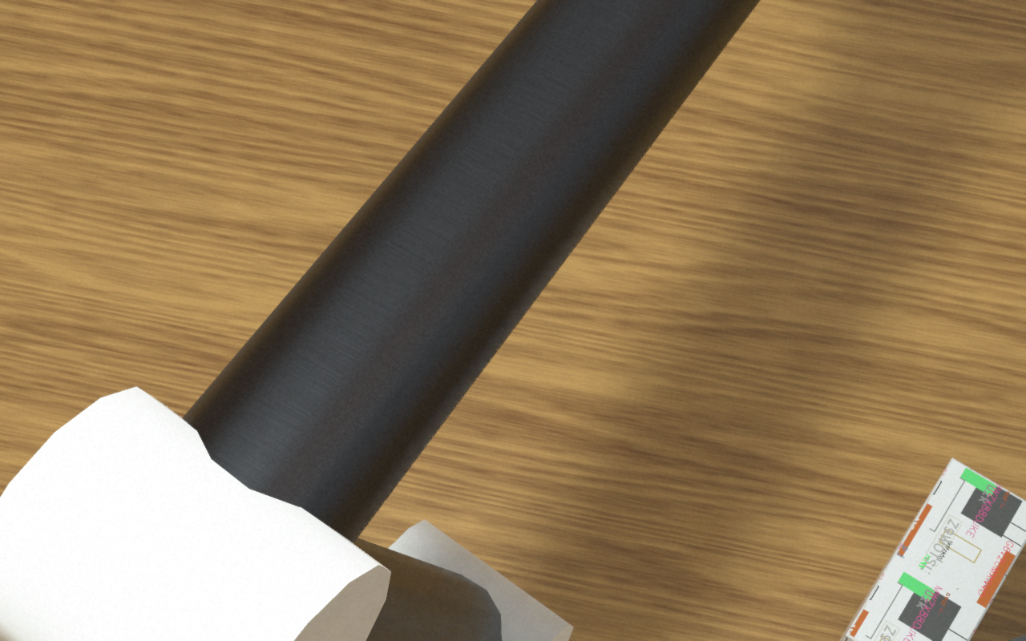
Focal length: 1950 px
farther of the spot at pixel (239, 636) and the spot at pixel (288, 251) - The spot at pixel (288, 251)
the spot at pixel (199, 335) z distance from camera - 997 mm
the spot at pixel (675, 392) range from camera - 986 mm
the spot at pixel (63, 456) depth estimate - 418 mm
the spot at pixel (715, 14) distance from viewpoint - 537 mm
sensor-to-spot at pixel (413, 50) distance - 1067 mm
